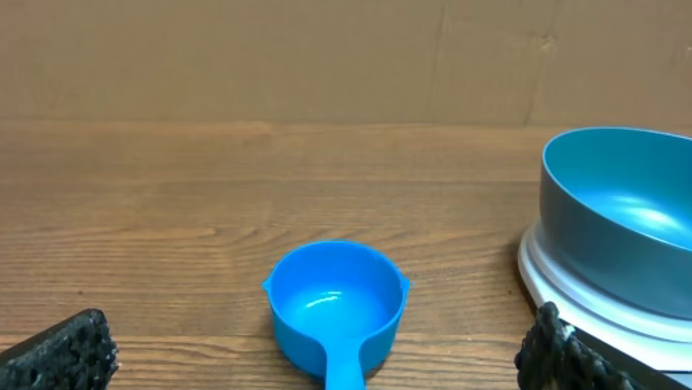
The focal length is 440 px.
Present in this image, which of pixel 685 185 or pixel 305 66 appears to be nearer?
pixel 685 185

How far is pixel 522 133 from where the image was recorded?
0.609 meters

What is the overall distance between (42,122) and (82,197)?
237mm

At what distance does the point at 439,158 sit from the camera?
536 millimetres

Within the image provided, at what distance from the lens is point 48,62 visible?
1.811ft

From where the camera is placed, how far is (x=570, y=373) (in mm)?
84

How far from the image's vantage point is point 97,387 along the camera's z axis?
89mm

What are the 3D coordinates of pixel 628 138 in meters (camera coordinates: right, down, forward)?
(0.231, -0.046, 0.364)

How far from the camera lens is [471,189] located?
0.477 metres

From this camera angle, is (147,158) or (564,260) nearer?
(564,260)

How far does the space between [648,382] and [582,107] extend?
0.653m

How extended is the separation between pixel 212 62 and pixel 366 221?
319 mm

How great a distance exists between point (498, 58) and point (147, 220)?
479 millimetres

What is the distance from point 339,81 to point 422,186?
0.206 m

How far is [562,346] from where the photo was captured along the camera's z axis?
0.087 metres

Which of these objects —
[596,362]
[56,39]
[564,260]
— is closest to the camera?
[596,362]

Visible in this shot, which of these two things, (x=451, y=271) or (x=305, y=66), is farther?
(x=305, y=66)

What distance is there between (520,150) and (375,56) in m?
0.223

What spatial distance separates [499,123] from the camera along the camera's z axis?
2.079ft

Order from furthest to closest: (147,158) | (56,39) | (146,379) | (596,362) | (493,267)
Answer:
(56,39) > (147,158) > (493,267) > (146,379) > (596,362)

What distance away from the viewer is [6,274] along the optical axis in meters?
0.332

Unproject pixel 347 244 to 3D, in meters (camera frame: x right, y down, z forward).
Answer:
(0.000, 0.035, 0.311)

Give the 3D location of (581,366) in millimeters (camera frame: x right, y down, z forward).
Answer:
(42, 31, 80)
